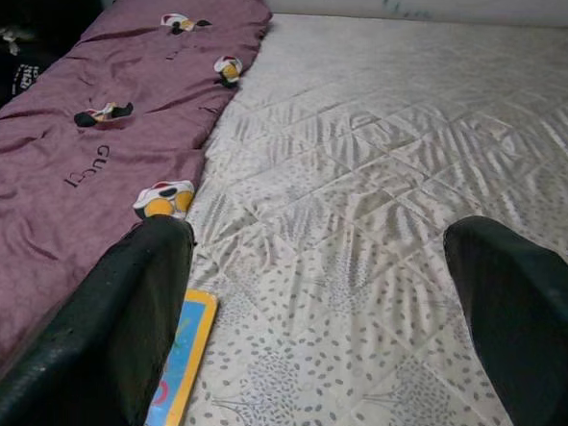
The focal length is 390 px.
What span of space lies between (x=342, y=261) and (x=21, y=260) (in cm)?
38.9

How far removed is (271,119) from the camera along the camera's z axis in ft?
2.550

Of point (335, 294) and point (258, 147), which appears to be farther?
point (258, 147)

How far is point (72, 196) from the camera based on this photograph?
22.99 inches

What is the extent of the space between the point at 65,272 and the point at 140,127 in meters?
0.333

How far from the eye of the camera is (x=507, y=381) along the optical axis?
0.077 meters

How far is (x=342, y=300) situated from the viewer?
1.545ft

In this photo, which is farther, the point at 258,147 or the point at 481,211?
the point at 258,147

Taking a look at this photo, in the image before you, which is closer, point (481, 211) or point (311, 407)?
point (311, 407)

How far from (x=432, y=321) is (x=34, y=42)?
123.1 centimetres

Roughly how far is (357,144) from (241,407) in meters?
0.489

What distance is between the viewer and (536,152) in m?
0.706

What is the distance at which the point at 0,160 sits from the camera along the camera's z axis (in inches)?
25.80

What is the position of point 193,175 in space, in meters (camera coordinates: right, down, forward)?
(-0.142, -0.059, 0.618)

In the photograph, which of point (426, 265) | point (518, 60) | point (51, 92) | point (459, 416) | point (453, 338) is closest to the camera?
point (459, 416)

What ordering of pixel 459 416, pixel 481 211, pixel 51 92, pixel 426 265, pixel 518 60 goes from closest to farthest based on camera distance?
pixel 459 416
pixel 426 265
pixel 481 211
pixel 51 92
pixel 518 60

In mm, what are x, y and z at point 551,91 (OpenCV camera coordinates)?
(612, -277, 881)

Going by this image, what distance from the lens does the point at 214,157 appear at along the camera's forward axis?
688mm

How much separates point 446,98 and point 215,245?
621 mm

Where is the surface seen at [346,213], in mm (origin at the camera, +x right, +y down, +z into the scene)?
(93, 2, 582)

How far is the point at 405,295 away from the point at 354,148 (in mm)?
317

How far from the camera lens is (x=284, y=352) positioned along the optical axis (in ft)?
1.393

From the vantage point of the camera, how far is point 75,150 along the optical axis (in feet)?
2.160
